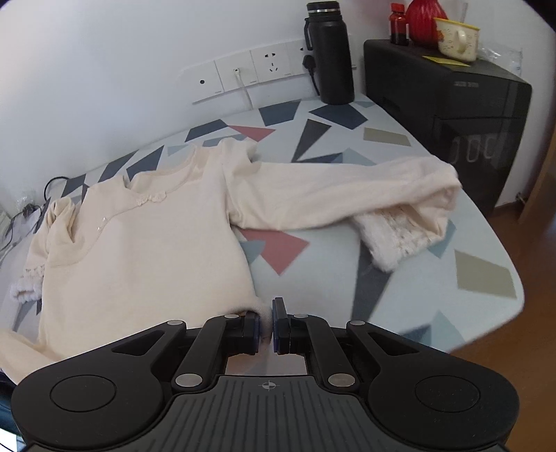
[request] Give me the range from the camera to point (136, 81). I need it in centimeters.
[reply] 49.1
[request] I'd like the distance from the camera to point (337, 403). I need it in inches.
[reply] 1.9
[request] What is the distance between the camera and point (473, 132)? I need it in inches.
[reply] 13.2
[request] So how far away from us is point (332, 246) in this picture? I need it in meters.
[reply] 0.283
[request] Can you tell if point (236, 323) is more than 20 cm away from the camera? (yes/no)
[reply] No
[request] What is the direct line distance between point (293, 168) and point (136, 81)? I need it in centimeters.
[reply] 48.6
